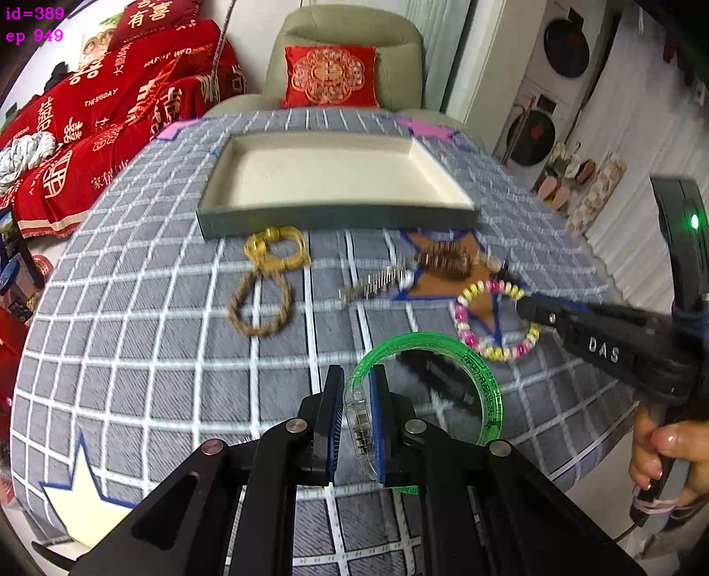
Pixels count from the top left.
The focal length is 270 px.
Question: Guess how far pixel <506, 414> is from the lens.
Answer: Roughly 0.172 meters.

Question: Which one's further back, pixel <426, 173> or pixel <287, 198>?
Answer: Pixel <426, 173>.

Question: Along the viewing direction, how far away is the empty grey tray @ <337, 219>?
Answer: Roughly 0.246 meters.

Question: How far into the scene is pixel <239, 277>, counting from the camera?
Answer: Roughly 0.208 meters.

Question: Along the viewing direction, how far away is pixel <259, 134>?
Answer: Roughly 0.327 meters.

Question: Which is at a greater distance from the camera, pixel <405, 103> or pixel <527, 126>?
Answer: Pixel <527, 126>.

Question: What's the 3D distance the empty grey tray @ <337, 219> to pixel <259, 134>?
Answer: Roughly 0.225 meters.

